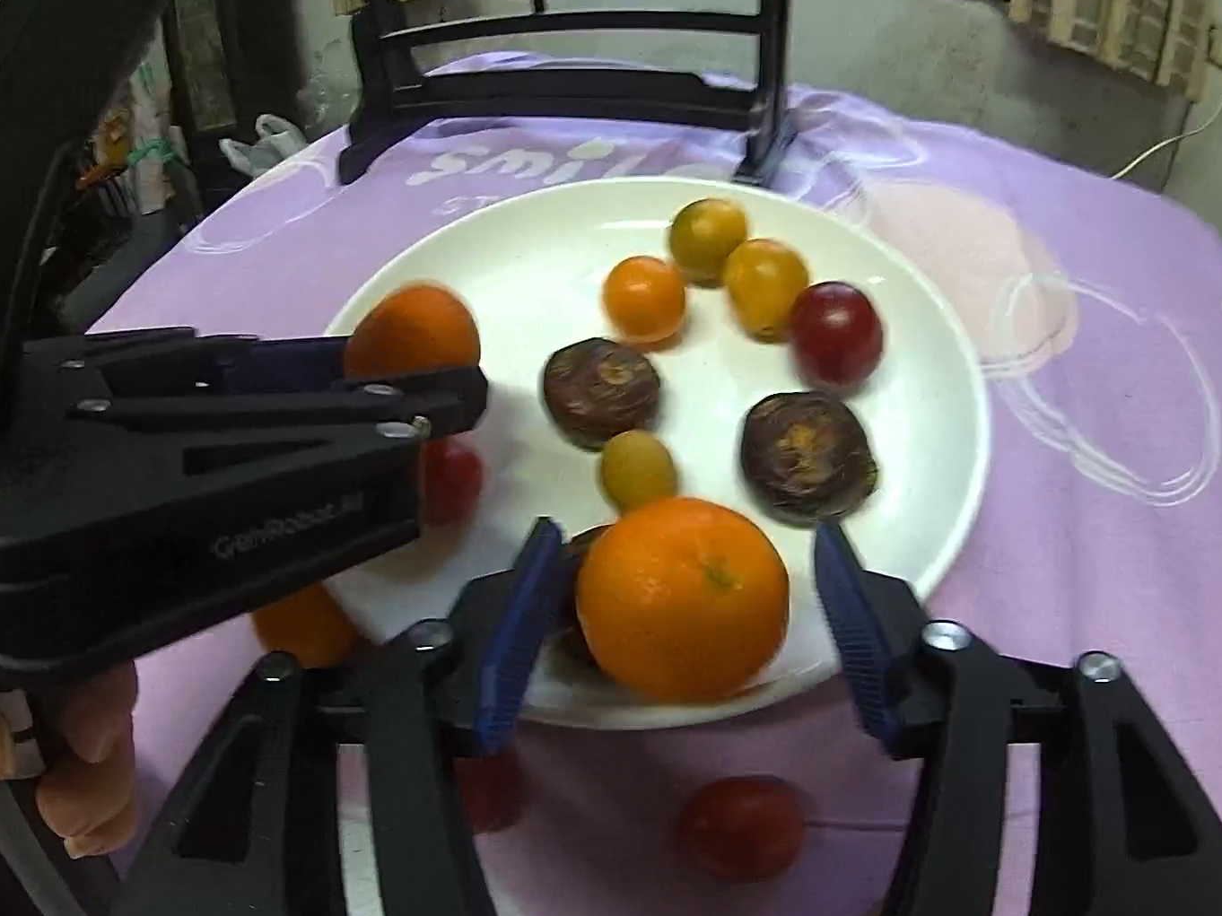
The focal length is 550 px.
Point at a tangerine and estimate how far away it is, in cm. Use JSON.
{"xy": [685, 585], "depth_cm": 10.2}
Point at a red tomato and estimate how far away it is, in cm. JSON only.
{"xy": [744, 828], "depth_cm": 9.9}
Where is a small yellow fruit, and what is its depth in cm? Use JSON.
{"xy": [634, 467], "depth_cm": 16.2}
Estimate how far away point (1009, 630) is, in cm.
14.7
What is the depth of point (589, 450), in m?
0.194
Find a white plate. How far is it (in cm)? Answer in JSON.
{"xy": [530, 261], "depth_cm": 26.5}
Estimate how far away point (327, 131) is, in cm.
108.9
